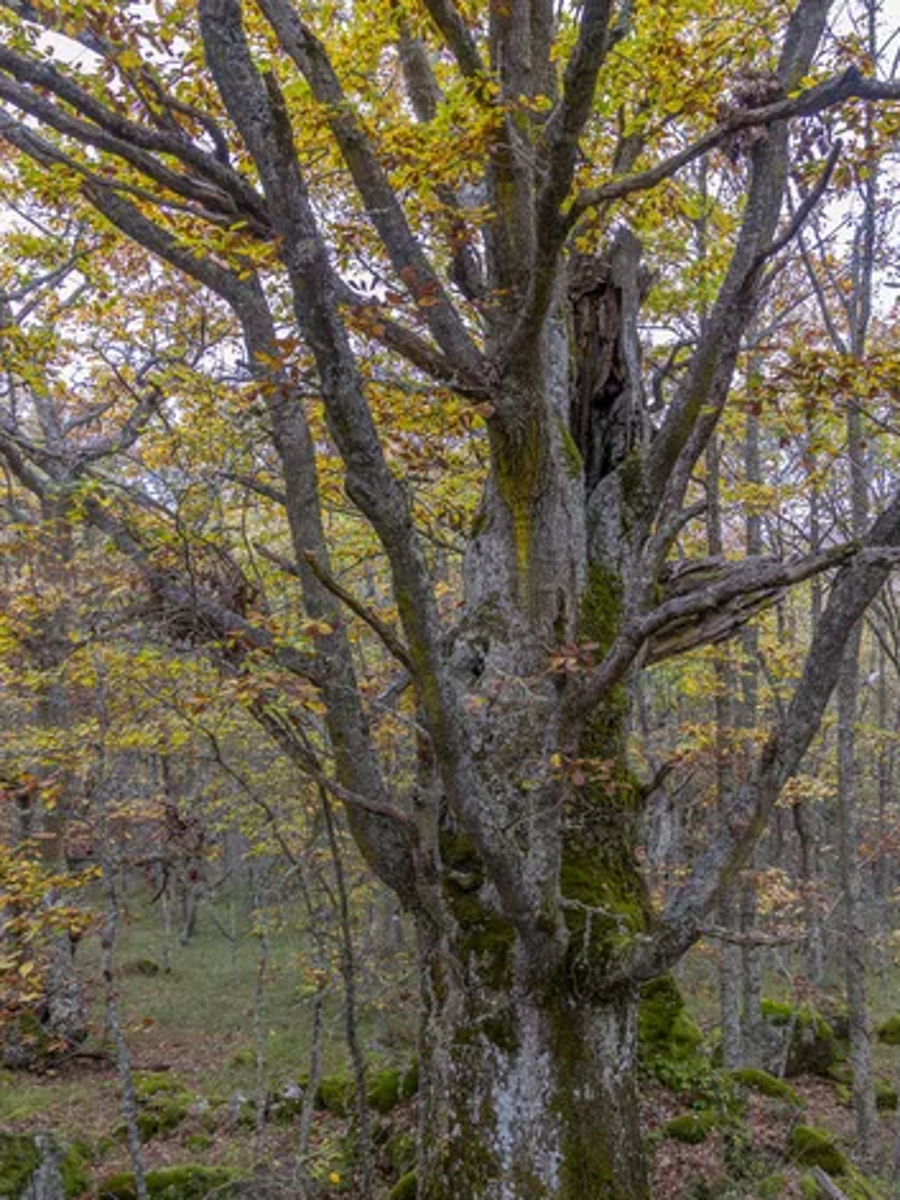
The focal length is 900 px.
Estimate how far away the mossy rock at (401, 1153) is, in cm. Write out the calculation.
Edges: (396, 1133), (396, 1180)
Real size ≈ 38.2 cm
Size in pixels = 1180 − 1133 = 47 px
Distance from the camera = focal length × real size / size in pixels = 900 × 38.2 / 47 = 731.5 cm
